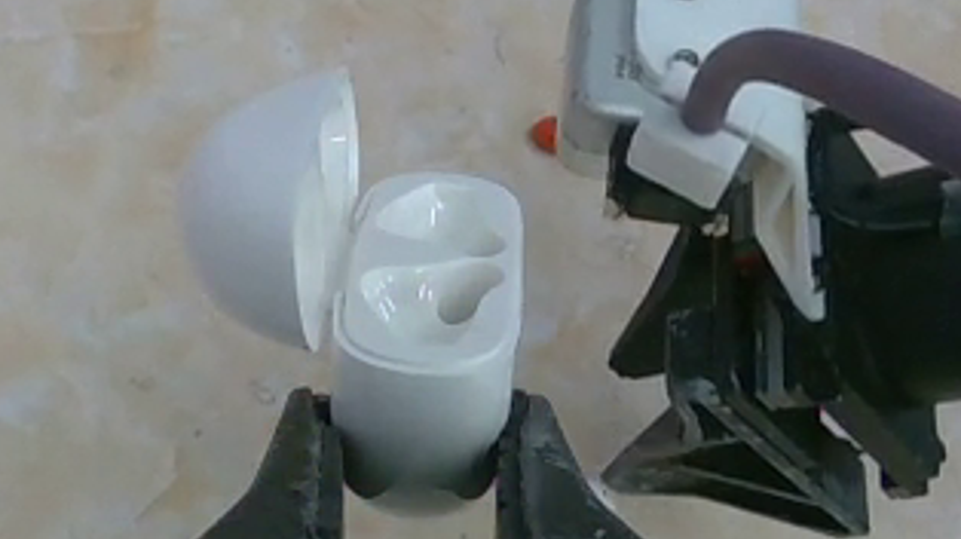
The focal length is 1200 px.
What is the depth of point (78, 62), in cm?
43.0
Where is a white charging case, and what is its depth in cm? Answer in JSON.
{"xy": [405, 267], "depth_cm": 12.8}
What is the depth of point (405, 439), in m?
0.125
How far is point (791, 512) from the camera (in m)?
0.334
